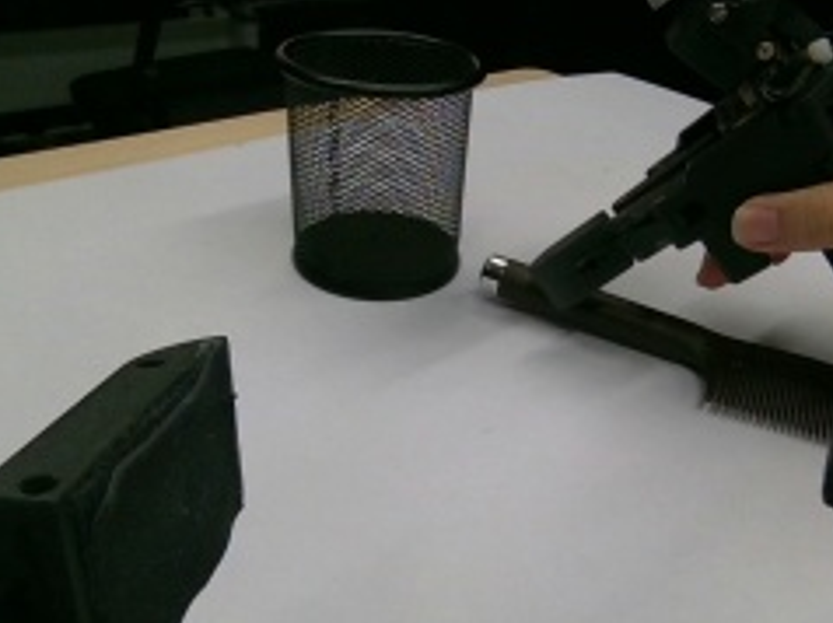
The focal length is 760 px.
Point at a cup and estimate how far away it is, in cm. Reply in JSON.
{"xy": [390, 236], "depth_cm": 33.7}
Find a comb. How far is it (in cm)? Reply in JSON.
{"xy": [768, 386], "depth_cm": 32.1}
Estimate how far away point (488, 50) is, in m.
1.568
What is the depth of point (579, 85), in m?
0.670
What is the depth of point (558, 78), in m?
0.675
